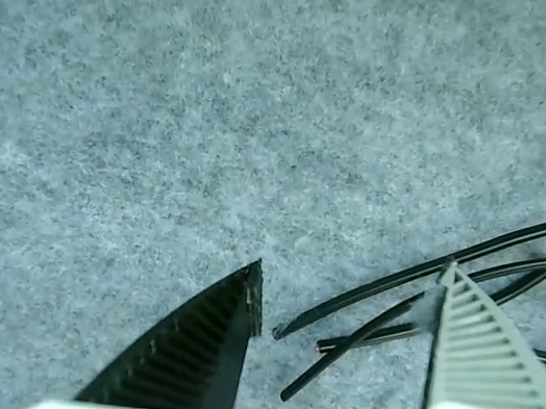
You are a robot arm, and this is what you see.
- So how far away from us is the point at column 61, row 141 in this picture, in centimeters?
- 15 cm
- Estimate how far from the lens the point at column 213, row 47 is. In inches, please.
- 6 in
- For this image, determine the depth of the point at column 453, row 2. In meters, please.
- 0.15 m
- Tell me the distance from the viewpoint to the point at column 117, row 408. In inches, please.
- 3 in
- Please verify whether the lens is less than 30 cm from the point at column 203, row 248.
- yes
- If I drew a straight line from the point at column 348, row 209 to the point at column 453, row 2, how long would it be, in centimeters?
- 7 cm
